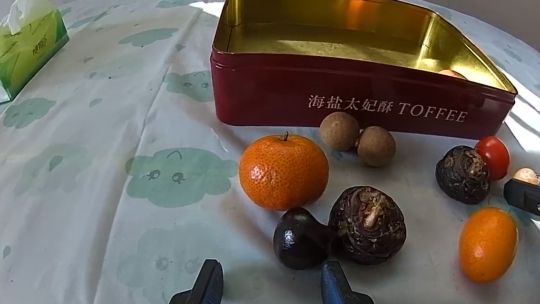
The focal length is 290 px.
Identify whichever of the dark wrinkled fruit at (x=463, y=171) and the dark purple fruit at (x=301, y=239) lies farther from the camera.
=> I'd go with the dark wrinkled fruit.
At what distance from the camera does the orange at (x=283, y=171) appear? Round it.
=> 13 cm, roughly.
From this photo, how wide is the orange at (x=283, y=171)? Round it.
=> Probably around 4 cm.
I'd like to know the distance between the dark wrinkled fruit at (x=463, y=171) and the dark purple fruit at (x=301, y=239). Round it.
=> My estimate is 11 cm.
